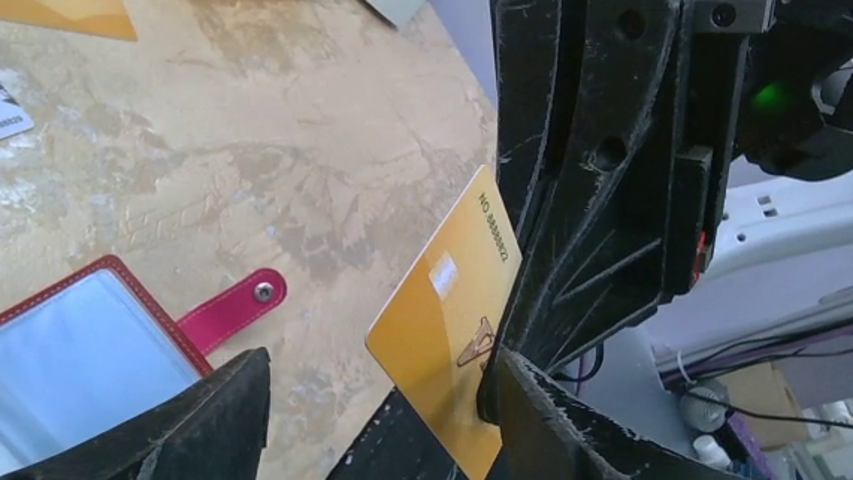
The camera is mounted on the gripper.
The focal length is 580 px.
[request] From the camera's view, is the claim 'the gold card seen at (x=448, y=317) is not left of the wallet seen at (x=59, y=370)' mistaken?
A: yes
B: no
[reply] B
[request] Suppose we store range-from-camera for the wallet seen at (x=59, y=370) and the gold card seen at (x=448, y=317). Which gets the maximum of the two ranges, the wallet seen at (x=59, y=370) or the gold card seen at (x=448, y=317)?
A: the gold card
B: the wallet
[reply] B
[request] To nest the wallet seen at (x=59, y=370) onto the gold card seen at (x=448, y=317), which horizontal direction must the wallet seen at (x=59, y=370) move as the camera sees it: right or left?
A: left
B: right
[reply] B
